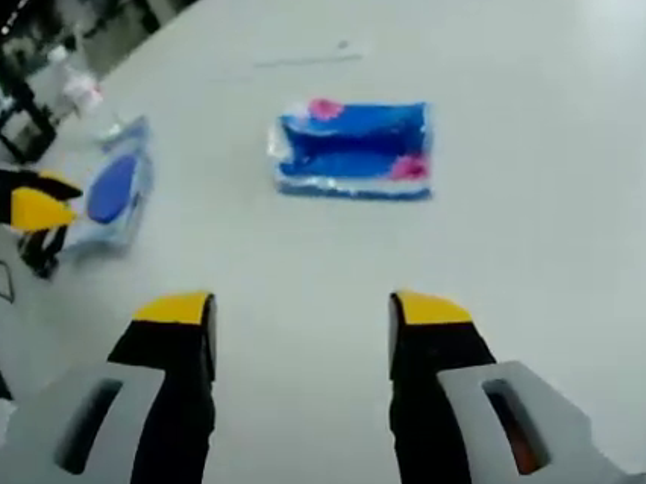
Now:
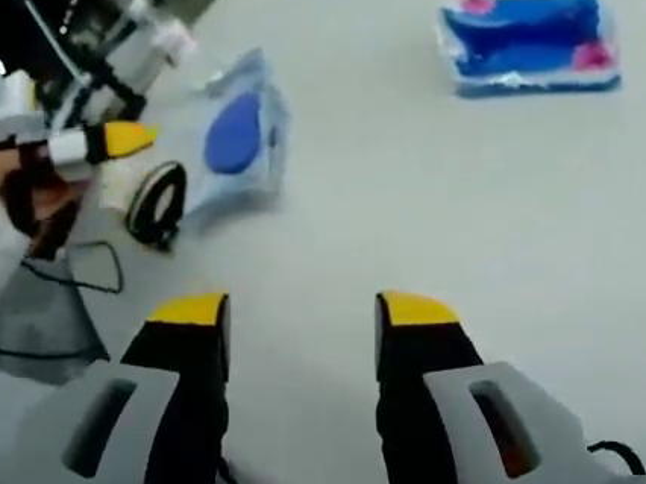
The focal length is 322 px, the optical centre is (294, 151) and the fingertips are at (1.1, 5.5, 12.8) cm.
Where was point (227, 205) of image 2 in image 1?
[91, 249]
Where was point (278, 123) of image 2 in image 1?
[142, 189]
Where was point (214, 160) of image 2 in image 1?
[92, 208]
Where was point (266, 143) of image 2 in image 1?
[130, 203]
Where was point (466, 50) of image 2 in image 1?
[293, 154]
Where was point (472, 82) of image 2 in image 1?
[290, 183]
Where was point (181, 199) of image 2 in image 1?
[63, 235]
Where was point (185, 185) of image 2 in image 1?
[67, 225]
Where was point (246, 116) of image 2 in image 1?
[123, 176]
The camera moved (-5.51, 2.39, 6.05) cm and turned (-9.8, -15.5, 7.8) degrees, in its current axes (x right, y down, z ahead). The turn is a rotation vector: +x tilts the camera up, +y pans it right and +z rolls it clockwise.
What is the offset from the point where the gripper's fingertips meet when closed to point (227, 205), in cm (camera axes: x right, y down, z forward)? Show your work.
In image 1: (91, 249)
Lens distortion: too large to triangulate
Depth by eye ≈ 29.6 cm
Right of the camera ≈ -6.3 cm
Down from the camera ≈ 5.1 cm
From the fingertips = (right, down, depth) − fingertips = (-6.3, 5.1, 29.6) − (1.1, 5.5, 12.8) = (-7.4, -0.4, 16.8) cm
Between the fingers? no
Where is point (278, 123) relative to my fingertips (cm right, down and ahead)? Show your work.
In image 1: (142, 189)
Lens distortion: too large to triangulate
Depth by eye ≈ 30.4 cm
Right of the camera = (x − centre x) × depth ÷ focal length = (278 − 294) × 30.4 ÷ 322 = -1.5 cm
Down from the camera = (y − centre y) × depth ÷ focal length = (123 − 151) × 30.4 ÷ 322 = -2.6 cm
From the fingertips = (right, down, depth) − fingertips = (-1.5, -2.6, 30.4) − (1.1, 5.5, 12.8) = (-2.6, -8.1, 17.6) cm
Between the fingers? no
